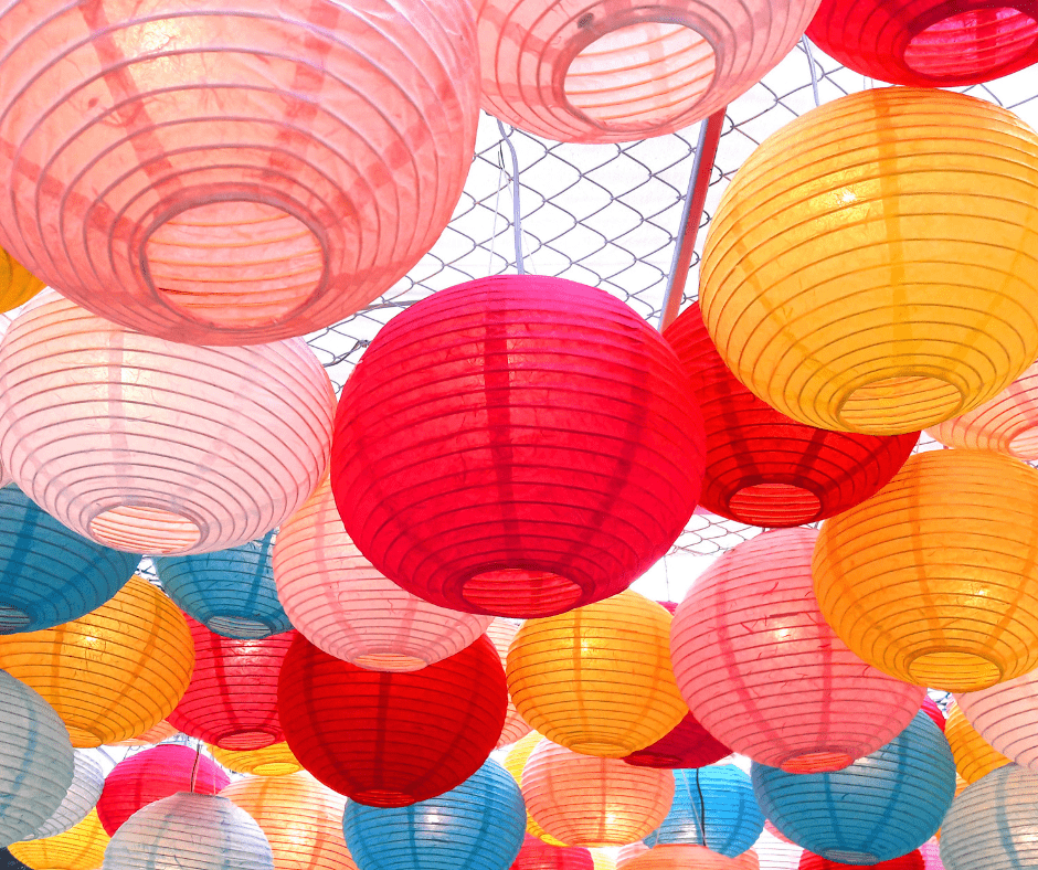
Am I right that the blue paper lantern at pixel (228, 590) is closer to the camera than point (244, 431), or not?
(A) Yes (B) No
B
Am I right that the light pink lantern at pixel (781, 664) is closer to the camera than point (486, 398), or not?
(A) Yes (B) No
B
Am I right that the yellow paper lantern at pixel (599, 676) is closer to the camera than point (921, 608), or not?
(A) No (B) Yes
A
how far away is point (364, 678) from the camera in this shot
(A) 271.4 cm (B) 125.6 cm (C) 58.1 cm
A
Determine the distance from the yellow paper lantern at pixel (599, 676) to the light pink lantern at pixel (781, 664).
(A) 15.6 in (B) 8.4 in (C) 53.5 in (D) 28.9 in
A
